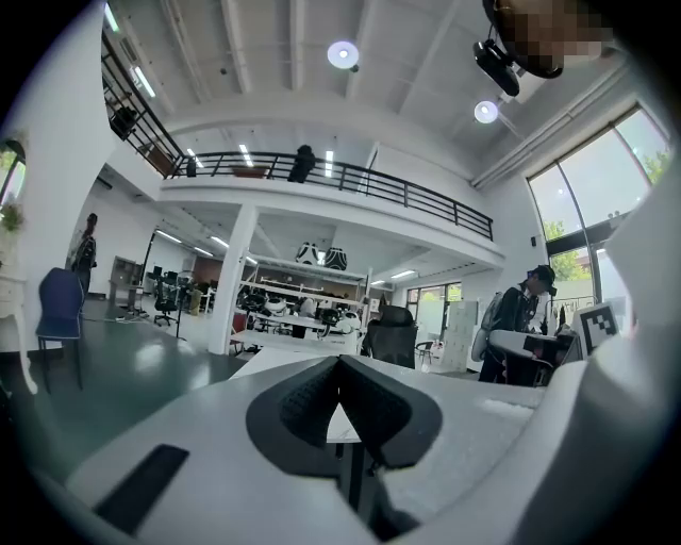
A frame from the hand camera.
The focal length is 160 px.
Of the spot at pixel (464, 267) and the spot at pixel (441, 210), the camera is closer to the spot at pixel (441, 210).
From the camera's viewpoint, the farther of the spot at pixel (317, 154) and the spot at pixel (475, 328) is the spot at pixel (317, 154).
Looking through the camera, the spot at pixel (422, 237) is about 8.0 feet away.
